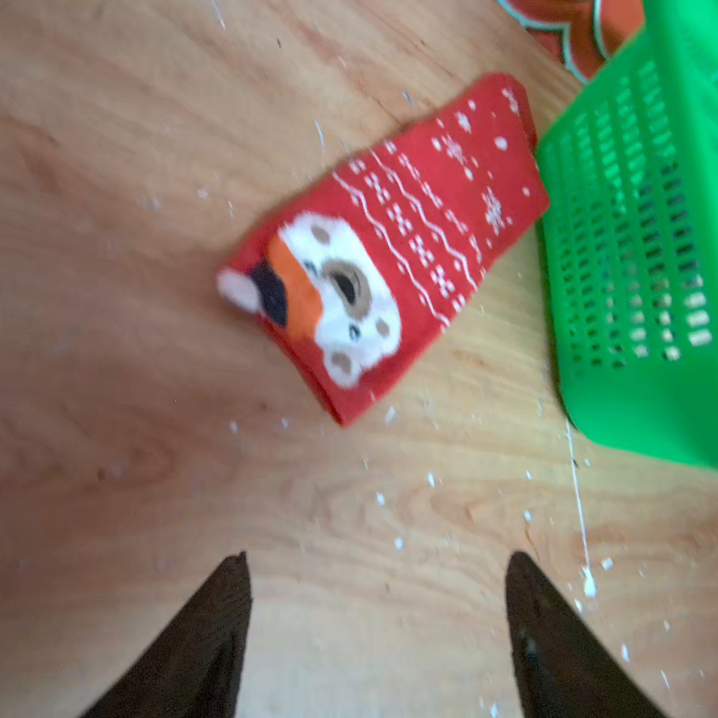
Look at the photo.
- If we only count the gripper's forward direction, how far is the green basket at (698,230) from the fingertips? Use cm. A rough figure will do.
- 9 cm ahead.
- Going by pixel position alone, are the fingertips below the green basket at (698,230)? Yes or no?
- Yes.
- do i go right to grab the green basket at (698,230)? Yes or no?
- Yes.
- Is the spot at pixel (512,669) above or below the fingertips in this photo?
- The spot at pixel (512,669) appears below the fingertips in the photo.
